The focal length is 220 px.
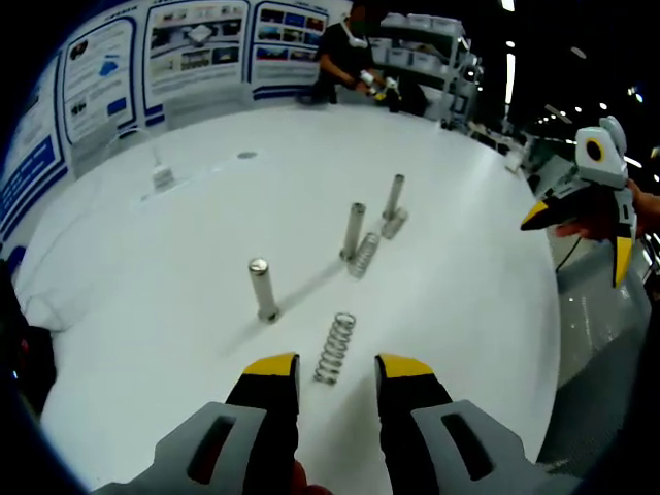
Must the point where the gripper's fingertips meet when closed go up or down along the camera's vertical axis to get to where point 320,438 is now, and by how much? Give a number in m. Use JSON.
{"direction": "down", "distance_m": 0.054}

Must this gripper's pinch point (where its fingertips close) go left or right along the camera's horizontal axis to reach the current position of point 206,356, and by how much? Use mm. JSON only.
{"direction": "left", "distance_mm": 93}

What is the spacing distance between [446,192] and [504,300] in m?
0.237

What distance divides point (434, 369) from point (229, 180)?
0.345 meters

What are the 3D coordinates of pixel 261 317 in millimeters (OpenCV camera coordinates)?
(-53, 48, 152)

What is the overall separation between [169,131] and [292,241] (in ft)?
2.830

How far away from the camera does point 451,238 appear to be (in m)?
0.254

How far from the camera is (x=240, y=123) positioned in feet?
1.951

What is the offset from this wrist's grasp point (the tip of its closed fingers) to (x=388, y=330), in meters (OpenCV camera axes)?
(0.039, 0.001, 0.042)

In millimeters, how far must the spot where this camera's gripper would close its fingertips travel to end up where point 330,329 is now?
40

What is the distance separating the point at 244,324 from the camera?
14.7 cm

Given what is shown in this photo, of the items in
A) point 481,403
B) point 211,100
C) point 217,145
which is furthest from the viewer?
point 211,100

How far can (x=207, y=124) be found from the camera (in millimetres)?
619

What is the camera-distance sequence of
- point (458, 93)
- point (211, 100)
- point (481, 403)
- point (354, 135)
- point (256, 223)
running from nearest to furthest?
point (481, 403) → point (256, 223) → point (354, 135) → point (211, 100) → point (458, 93)

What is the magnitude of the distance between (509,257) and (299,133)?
1.777ft

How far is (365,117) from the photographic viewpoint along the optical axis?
2.808 feet

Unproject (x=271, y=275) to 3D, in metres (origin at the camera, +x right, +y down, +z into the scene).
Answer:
(-0.053, 0.020, 0.183)

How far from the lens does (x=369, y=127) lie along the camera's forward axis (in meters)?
0.667

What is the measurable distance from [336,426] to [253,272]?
0.107 m

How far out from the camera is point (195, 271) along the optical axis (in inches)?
6.82

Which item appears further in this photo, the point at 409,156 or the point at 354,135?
the point at 354,135

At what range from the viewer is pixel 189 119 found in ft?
2.063

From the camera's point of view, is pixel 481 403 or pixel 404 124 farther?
pixel 404 124

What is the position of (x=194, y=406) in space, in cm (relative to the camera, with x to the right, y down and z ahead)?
(-9.1, 10.1, 9.5)

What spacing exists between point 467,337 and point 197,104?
1.069 m

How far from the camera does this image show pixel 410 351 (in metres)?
0.146

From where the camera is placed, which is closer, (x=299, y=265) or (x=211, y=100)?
(x=299, y=265)
